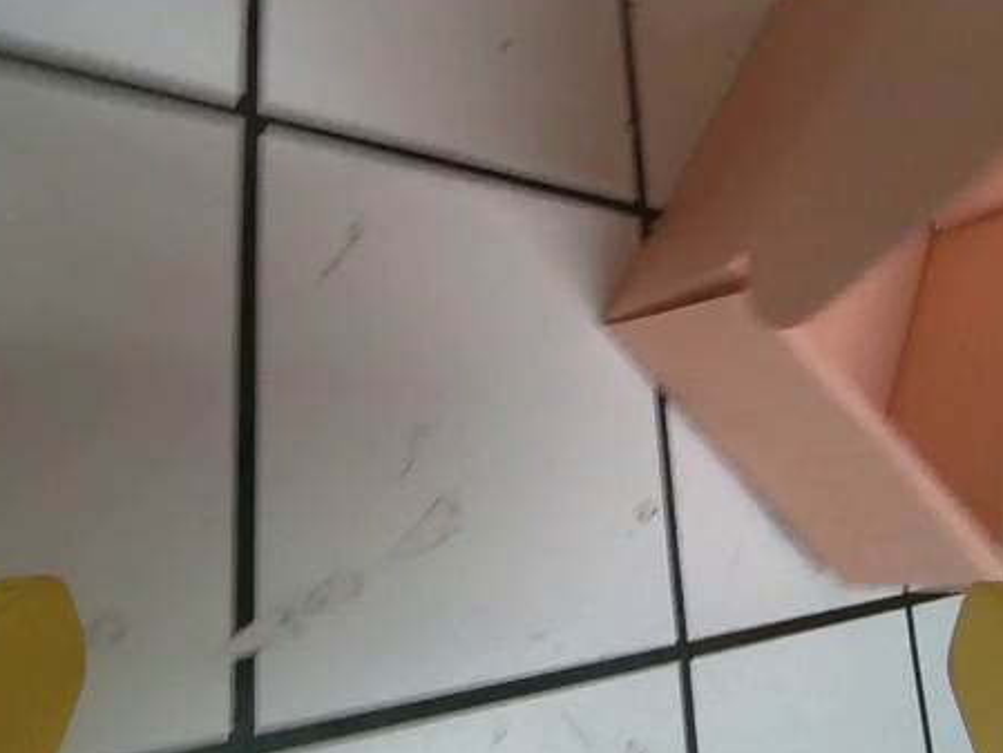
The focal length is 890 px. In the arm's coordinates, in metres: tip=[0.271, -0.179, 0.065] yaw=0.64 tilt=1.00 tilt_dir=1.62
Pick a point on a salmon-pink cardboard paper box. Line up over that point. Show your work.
Salmon-pink cardboard paper box: at (896, 50)
Spot straight below the gripper: (269, 610)
Offset right in the picture ≈ 0.083 m
Offset up in the picture ≈ 0.099 m
Picture right, in the arm's axes = (cos(yaw), sin(yaw)) = (cos(0.64), sin(0.64)) = (0.802, 0.597)
Picture up, in the arm's axes = (-sin(yaw), cos(yaw)) = (-0.597, 0.802)
Move = offset right × picture right + offset up × picture up = 0.083 × (0.802, 0.597) + 0.099 × (-0.597, 0.802) = (0.007, 0.129) m
Target = tip + move = (0.271, -0.179) + (0.007, 0.129) = (0.278, -0.050) m
Length of the move = √(0.007² + 0.129²) = 0.129 m
Lined up to begin with (within 0.02 m)? 0.129 ≥ 0.02, so no
